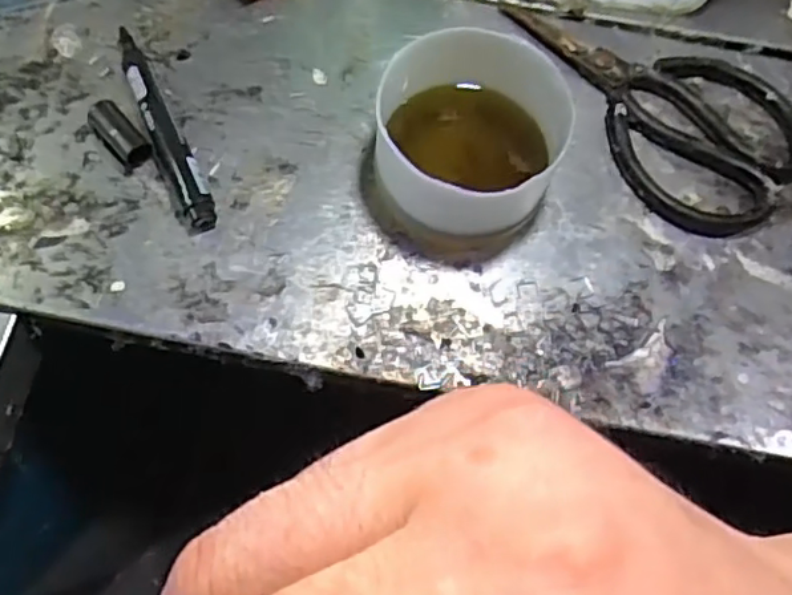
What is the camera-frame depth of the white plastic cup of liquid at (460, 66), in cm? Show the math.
Opposite edges: (474, 27), (474, 236)
Physical span parallel to the image plane: about 10.4 cm
Apparent span = 236 - 27 = 209 px
Focal length: about 750 px
Depth = focal length * physical span / apparent span = 750 * 10.4 / 209 = 37.3 cm
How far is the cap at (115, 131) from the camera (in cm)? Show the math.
Opposite edges: (93, 104), (143, 163)
Physical span parallel to the image plane: about 4.0 cm
Apparent span = sqrt((143 - 93)^2 + (163 - 104)^2) = 77 px
Depth = focal length * physical span / apparent span = 750 * 4.0 / 77 = 39.0 cm
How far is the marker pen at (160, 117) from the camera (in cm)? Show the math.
Opposite edges: (119, 28), (206, 231)
Physical span parallel to the image plane: about 11.5 cm
Apparent span = sqrt((206 - 119)^2 + (231 - 28)^2) = 221 px
Depth = focal length * physical span / apparent span = 750 * 11.5 / 221 = 39.0 cm
